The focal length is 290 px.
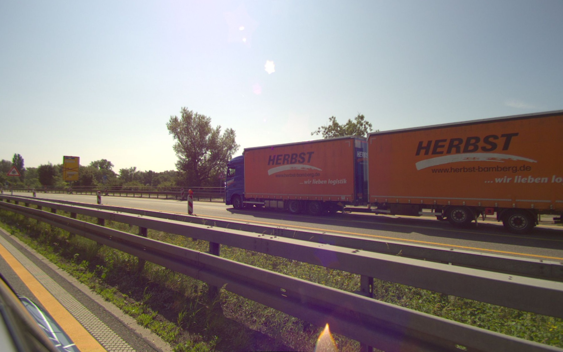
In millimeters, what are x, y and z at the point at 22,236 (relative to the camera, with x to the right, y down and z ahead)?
(-7195, 1691, 8260)

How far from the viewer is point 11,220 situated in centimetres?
1170

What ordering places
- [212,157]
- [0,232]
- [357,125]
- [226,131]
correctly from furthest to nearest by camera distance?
[226,131] → [212,157] → [357,125] → [0,232]

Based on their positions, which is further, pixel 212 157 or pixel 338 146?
pixel 212 157

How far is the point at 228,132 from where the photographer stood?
4260cm

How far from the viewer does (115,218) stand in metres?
12.2

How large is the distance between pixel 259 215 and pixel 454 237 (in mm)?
9910

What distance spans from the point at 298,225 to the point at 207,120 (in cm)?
2941

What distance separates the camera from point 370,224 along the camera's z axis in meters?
13.2

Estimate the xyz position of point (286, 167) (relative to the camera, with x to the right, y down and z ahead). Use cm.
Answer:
(51, -40, 1696)

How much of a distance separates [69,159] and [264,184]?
63.1 meters

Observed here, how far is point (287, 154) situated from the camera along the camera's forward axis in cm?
1688

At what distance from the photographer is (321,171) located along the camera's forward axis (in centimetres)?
1542

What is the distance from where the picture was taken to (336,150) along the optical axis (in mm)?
14847

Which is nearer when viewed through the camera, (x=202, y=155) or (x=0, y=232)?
(x=0, y=232)

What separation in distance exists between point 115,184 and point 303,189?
5010 cm

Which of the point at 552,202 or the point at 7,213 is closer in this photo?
the point at 552,202

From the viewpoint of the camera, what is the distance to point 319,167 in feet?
50.8

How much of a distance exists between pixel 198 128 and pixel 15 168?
21521 mm

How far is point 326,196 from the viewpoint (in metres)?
15.2

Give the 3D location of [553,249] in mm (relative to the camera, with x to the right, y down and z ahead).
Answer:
(7611, 1993, 8061)

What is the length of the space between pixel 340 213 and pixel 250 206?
6.57 m

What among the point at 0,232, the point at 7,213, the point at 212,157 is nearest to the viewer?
the point at 0,232
